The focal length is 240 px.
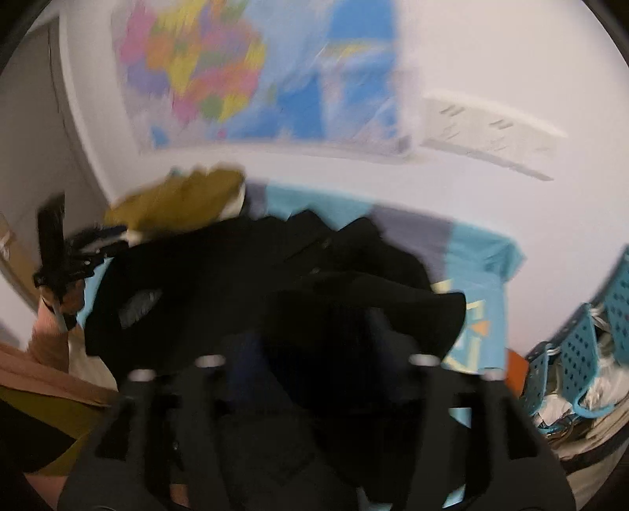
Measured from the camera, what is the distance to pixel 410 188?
397 millimetres

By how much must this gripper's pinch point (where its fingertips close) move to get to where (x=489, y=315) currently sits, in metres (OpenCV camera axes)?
(0.280, 0.066, 0.178)

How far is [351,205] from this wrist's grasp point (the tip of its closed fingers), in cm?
37.6

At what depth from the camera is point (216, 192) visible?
20.21 inches

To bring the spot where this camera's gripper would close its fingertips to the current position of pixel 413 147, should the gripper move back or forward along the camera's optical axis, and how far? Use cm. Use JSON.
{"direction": "forward", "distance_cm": 21.5}

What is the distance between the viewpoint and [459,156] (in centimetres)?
31.4

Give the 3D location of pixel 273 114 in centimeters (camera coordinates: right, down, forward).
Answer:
(-8.0, -26.5, 40.8)

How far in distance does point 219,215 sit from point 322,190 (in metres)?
0.228

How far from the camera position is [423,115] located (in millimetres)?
300

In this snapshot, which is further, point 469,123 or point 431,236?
point 431,236

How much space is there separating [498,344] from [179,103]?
0.835 meters

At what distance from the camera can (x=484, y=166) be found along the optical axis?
30.1cm

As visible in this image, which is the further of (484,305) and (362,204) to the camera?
(362,204)

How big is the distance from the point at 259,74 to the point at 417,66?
0.277 m

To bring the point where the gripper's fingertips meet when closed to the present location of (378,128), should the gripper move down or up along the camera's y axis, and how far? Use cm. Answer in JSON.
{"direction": "up", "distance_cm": 23.8}

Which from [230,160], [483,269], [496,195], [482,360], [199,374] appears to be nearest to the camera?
[199,374]

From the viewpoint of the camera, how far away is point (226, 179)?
1.808 ft

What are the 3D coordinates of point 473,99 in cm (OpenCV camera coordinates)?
(22.8, -22.0, 24.2)

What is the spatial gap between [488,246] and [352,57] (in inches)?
15.88

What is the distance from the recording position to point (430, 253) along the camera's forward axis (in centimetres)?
43.4

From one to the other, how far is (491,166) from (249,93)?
456 mm

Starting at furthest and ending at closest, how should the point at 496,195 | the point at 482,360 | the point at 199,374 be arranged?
1. the point at 496,195
2. the point at 482,360
3. the point at 199,374

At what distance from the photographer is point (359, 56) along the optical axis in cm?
27.3

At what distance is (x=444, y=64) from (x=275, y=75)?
282mm

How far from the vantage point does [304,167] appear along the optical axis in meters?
0.468

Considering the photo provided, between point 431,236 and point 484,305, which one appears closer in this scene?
point 484,305

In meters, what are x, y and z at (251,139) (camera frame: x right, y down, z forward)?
(-0.136, -0.242, 0.468)
